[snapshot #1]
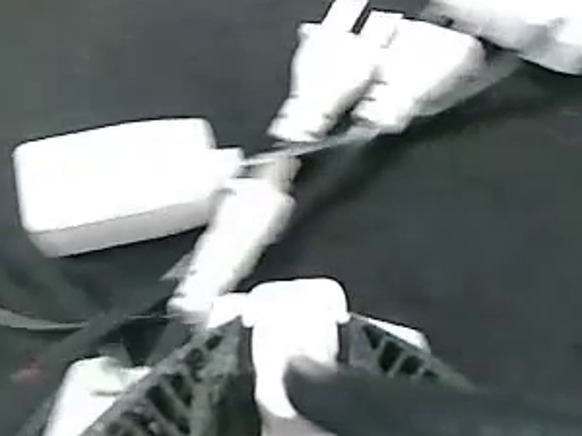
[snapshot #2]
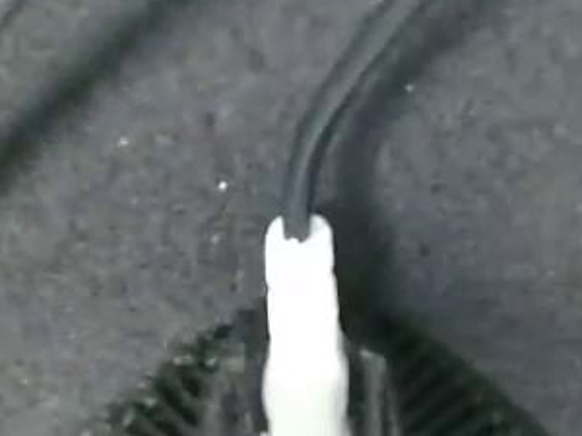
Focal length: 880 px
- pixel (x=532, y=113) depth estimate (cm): 10.0
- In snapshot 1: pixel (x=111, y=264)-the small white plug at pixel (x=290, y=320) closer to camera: small white plug at pixel (x=290, y=320)
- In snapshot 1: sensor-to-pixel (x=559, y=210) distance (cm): 24.5
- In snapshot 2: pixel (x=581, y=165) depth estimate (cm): 10.3
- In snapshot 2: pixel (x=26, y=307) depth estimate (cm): 12.5
